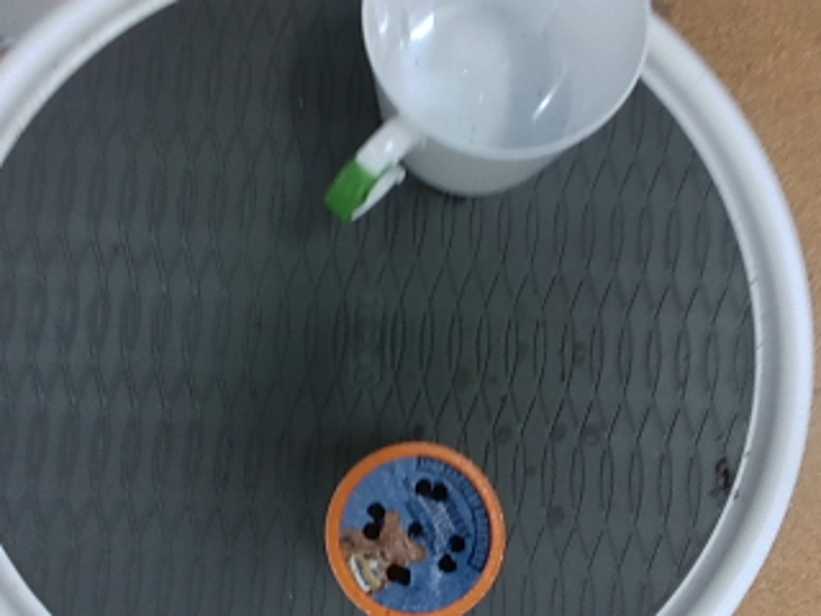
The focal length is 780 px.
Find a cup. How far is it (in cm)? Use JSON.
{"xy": [501, 91], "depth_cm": 26.7}
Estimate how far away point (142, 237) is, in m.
0.267
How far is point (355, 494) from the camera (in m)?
0.221
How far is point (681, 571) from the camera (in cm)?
26.6
